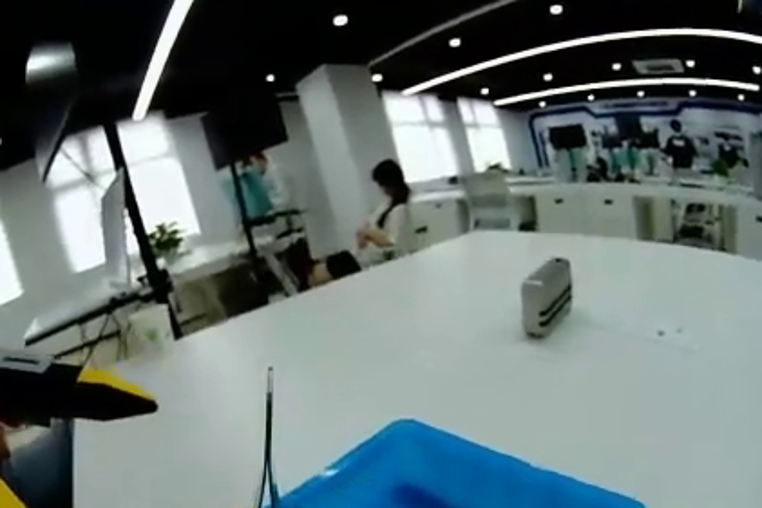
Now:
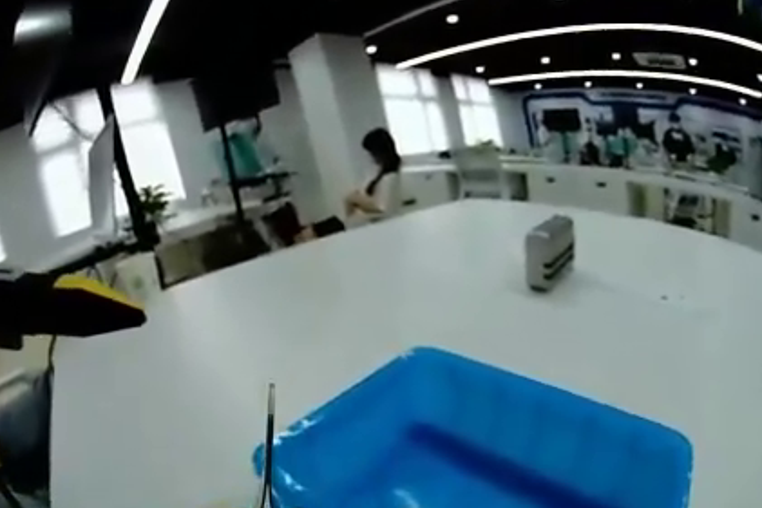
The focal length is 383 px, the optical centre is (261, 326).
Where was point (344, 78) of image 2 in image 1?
[352, 108]
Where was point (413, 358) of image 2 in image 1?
[399, 431]
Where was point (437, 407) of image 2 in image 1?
[421, 473]
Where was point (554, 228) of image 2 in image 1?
[549, 274]
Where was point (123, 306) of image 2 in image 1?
[139, 397]
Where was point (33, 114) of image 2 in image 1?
[47, 156]
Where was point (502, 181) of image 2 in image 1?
[510, 206]
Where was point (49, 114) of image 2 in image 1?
[63, 157]
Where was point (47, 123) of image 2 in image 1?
[61, 164]
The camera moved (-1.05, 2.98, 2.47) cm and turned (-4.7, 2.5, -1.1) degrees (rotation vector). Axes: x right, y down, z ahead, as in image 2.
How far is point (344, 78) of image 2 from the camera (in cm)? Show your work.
In image 1: (352, 108)
Lens distortion: too large to triangulate
Depth by eye ≈ 335.2 cm
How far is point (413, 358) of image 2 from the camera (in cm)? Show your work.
In image 1: (399, 431)
Lens distortion: too large to triangulate
Depth by eye ≈ 19.7 cm
